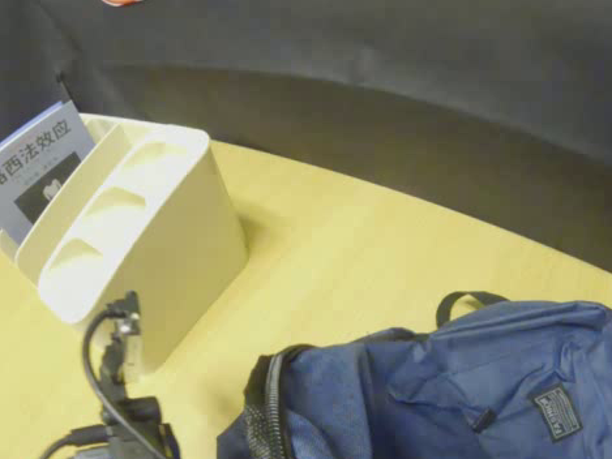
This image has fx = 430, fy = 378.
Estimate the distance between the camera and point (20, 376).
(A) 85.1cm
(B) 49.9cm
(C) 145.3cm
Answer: B
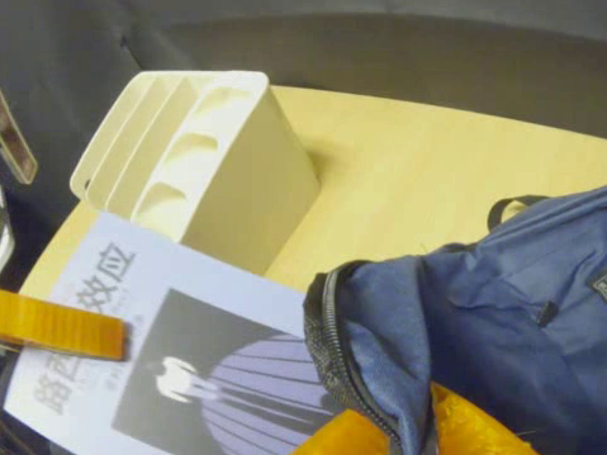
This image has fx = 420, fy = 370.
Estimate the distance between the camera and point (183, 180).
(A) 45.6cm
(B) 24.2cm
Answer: A
